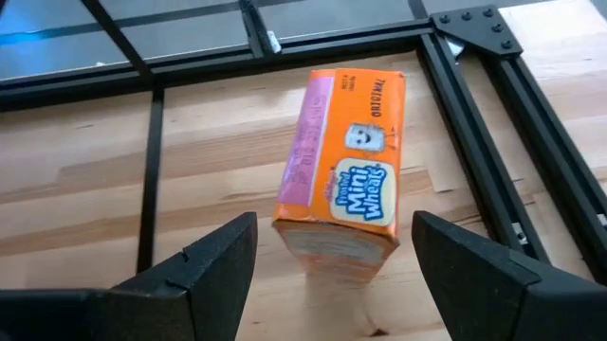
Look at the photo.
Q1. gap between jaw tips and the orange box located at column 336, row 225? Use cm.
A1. 0.9 centimetres

